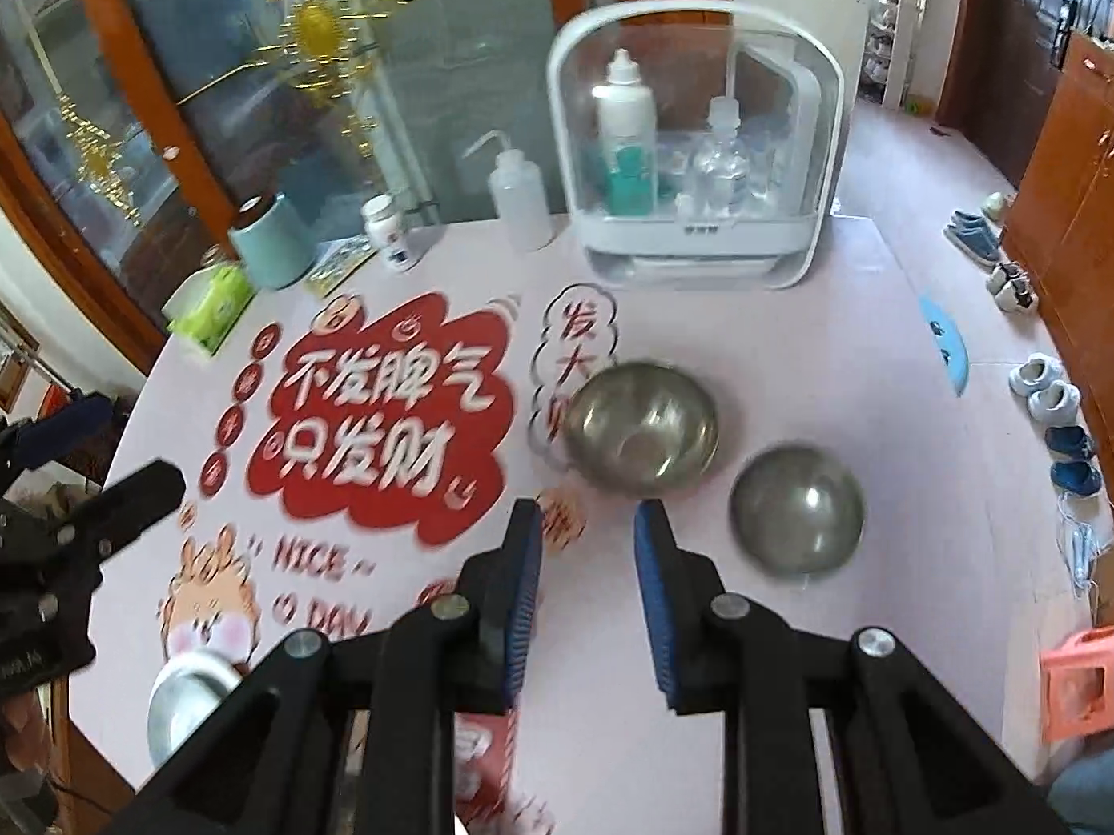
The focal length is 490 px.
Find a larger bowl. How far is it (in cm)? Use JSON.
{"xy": [641, 425], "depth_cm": 40.3}
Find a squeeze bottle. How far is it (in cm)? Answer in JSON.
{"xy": [521, 199], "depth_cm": 54.1}
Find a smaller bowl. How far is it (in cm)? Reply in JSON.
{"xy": [794, 509], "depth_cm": 35.1}
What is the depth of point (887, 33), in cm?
185.3
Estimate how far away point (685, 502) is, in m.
0.403
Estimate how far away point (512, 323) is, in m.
0.536
